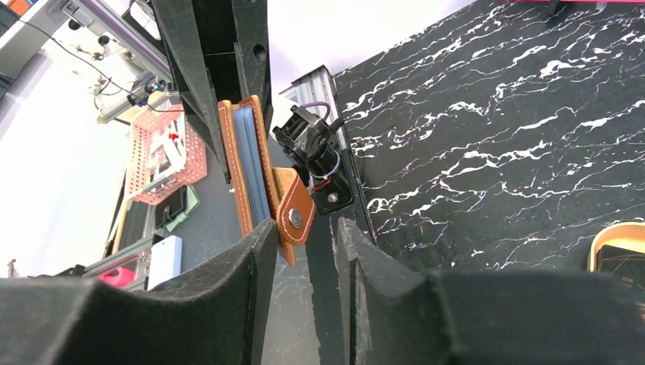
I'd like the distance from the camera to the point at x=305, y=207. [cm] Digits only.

17.6

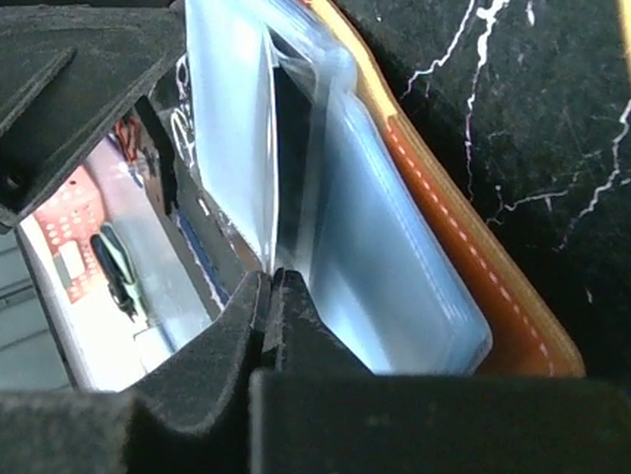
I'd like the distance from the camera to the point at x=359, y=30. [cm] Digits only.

13.6

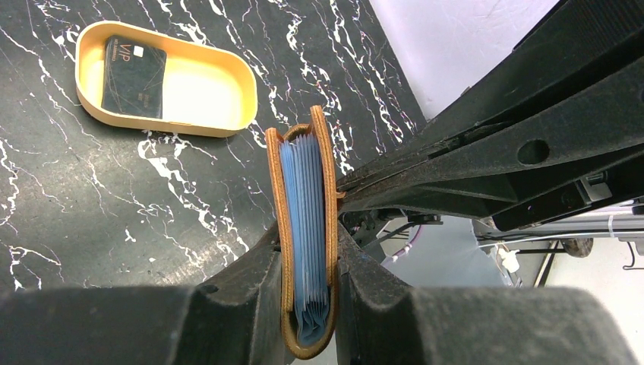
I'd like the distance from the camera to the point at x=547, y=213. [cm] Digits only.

14.0

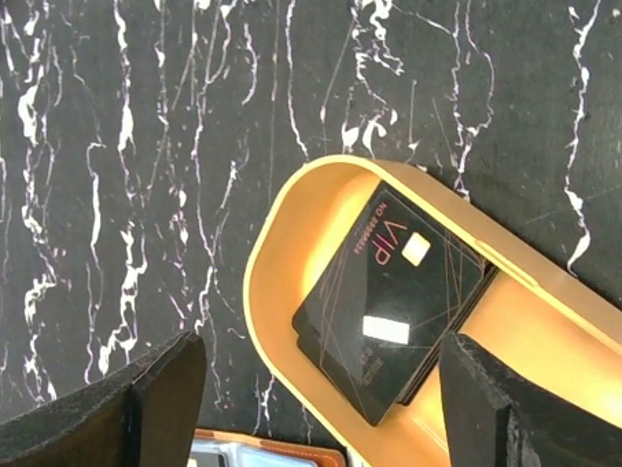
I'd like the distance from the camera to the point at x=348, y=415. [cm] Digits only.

24.6

